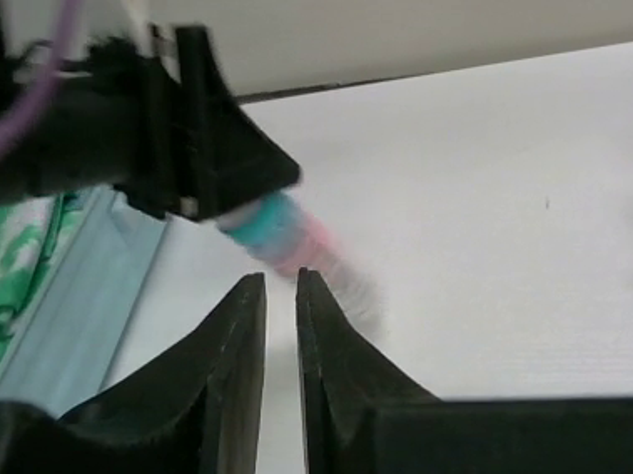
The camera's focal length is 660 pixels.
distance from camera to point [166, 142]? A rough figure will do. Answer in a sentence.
Measured from the camera, point [166, 142] is 32cm away.

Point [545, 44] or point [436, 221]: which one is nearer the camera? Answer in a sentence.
Between point [545, 44] and point [436, 221], the one closer to the camera is point [436, 221].

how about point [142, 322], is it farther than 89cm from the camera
No.

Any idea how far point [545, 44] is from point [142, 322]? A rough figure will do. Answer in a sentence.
The 3D distance between point [545, 44] and point [142, 322] comes to 49cm.

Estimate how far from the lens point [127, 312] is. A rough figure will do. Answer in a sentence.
Relative to the camera, point [127, 312] sits at a depth of 57cm.

